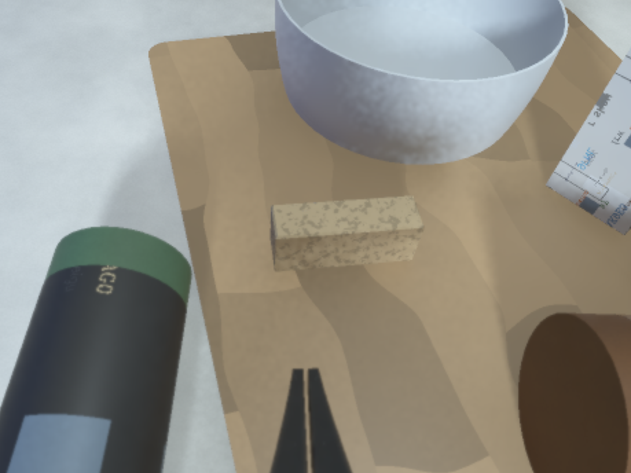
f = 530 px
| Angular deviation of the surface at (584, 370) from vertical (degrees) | 0 |
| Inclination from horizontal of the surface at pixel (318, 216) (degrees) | 0 |
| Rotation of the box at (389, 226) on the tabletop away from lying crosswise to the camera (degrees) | 9 |
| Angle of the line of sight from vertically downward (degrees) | 39 |
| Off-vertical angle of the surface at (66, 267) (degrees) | 63 |
